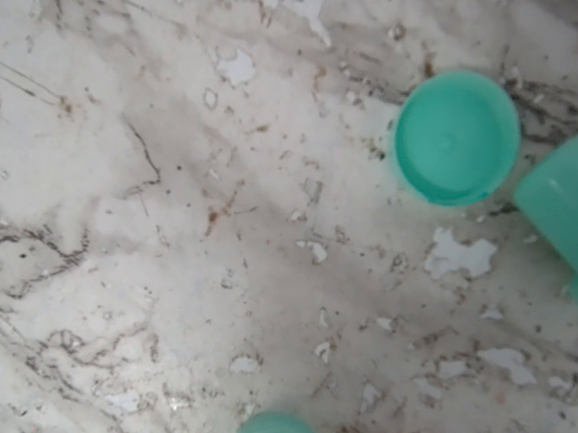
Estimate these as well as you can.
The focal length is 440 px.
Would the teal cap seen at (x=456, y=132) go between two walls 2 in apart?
Yes
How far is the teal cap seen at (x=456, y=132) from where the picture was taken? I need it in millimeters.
~99 mm
